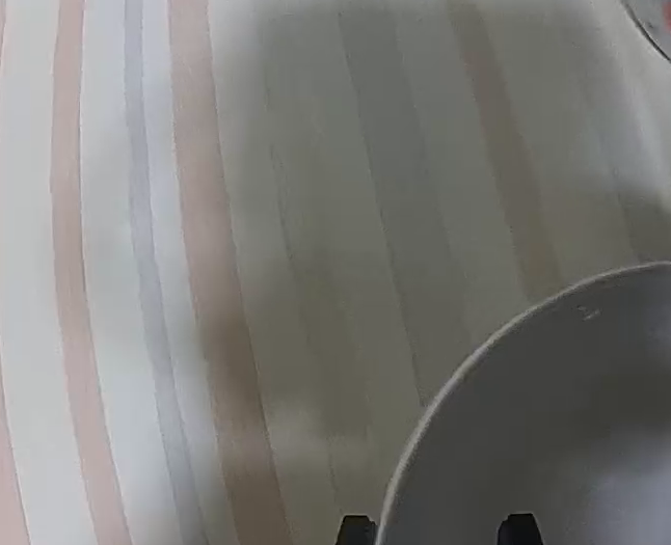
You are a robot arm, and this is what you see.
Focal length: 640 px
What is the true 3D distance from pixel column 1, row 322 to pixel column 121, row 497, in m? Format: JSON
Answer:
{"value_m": 0.069}
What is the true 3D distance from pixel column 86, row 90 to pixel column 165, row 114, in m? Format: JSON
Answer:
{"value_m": 0.034}
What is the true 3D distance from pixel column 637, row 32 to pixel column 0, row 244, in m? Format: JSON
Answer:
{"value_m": 0.248}
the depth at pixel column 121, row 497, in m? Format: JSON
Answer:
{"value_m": 0.174}
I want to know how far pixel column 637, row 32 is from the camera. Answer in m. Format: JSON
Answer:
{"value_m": 0.223}
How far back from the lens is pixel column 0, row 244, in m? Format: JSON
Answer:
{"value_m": 0.194}
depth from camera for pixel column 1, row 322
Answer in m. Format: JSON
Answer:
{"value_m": 0.187}
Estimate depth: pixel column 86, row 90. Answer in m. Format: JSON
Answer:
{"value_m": 0.209}
